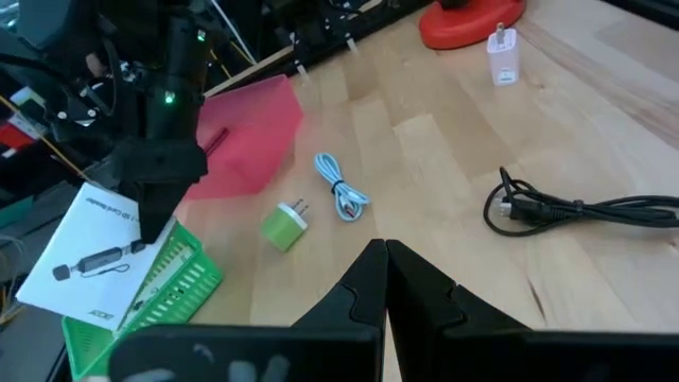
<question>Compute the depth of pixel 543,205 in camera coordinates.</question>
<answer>25 cm</answer>
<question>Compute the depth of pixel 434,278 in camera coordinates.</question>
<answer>8 cm</answer>
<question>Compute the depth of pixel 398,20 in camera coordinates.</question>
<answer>63 cm</answer>
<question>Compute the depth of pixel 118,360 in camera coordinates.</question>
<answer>4 cm</answer>
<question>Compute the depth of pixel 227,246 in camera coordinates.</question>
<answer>42 cm</answer>
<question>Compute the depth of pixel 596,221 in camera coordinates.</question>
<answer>24 cm</answer>
